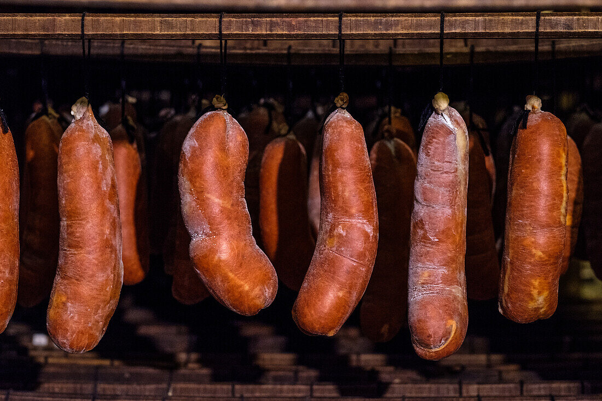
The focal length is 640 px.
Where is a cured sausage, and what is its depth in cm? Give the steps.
Pixel: (440, 235)
Opposite edges: (434, 358), (444, 94)
Apparent size = sqrt((444 - 434)^2 + (358 - 94)^2) = 264 px
Physical size: about 21.7 cm
Distance from the camera = focal length * physical size / apparent size = 640 * 21.7 / 264 = 52.6 cm
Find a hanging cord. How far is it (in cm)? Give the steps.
Pixel: (536, 81)
Opposite edges: (515, 135), (540, 11)
Apparent size = sqrt((540 - 515)^2 + (135 - 11)^2) = 126 px
Physical size: about 10.8 cm
Distance from the camera = focal length * physical size / apparent size = 640 * 10.8 / 126 = 54.9 cm
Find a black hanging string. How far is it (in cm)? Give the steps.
Pixel: (84, 57)
Opposite edges: (83, 12), (88, 99)
Apparent size = sqrt((88 - 83)^2 + (99 - 12)^2) = 87 px
Physical size: about 7.7 cm
Distance from the camera = focal length * physical size / apparent size = 640 * 7.7 / 87 = 56.6 cm
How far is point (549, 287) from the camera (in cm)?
53.4
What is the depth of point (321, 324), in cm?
52.4
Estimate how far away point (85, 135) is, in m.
0.54
